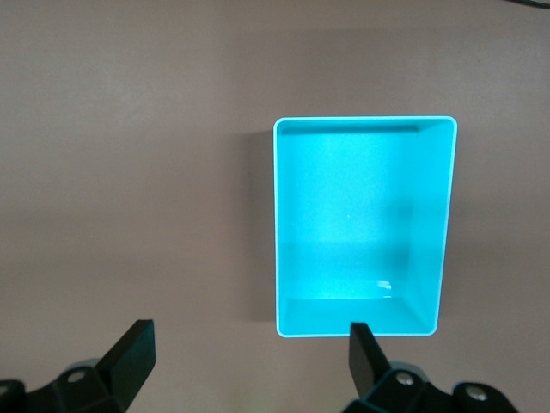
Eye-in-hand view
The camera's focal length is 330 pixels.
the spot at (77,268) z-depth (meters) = 0.581
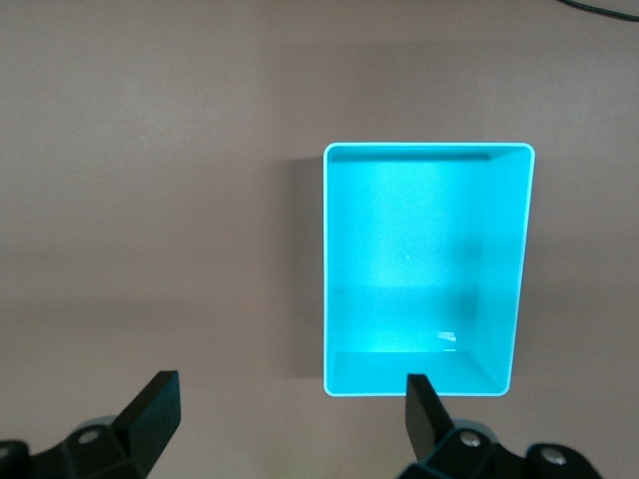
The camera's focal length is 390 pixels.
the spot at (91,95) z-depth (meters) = 0.516
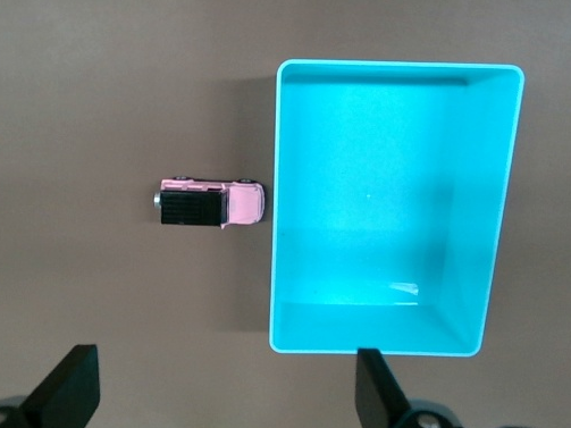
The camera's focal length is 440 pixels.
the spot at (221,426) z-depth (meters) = 0.644
